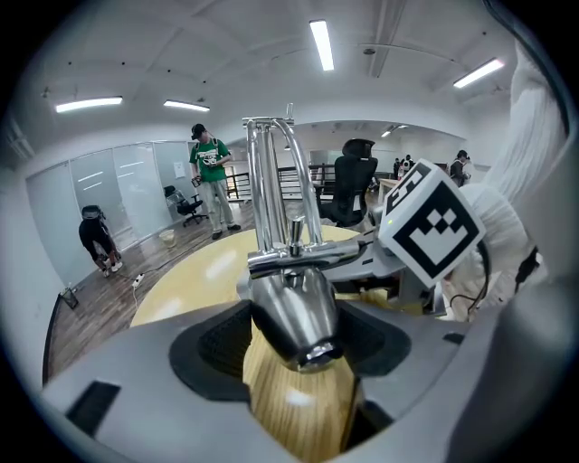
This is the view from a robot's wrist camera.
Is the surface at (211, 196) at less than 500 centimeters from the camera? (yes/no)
Yes
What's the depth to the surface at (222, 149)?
179 centimeters
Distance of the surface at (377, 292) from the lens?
21 centimeters
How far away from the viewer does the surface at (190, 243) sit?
207 centimeters
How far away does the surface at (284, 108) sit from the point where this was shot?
295 centimeters
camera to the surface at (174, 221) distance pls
329 centimeters
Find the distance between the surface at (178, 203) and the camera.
280 centimeters
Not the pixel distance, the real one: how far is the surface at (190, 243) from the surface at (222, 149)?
166 centimeters
